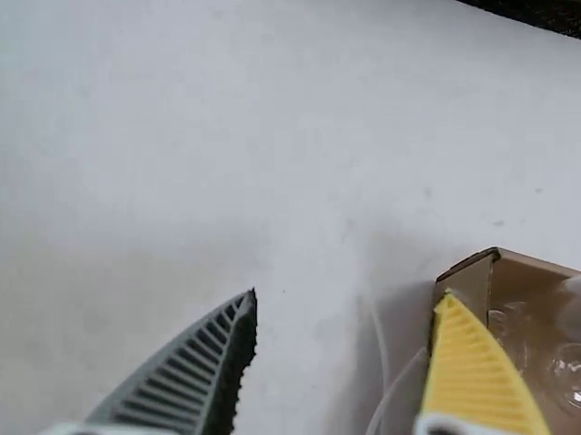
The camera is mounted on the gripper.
What's the length of the vector from pixel (552, 228) to pixel (531, 381) (mm)? 81 millimeters
For pixel (469, 21) and pixel (531, 381), whose distance to the camera is larger? pixel (469, 21)
How far does the camera sit from pixel (552, 228) (mm)? 230 millimeters
I need to know: is pixel (552, 84) nearer the camera than pixel (304, 314) is? Return a boolean. false
Check whether the distance from the camera to pixel (345, 380) is below 87 millimeters. Return a boolean. false
What is the direct line distance between pixel (345, 380) and pixel (552, 84) (mm)? 219 millimeters
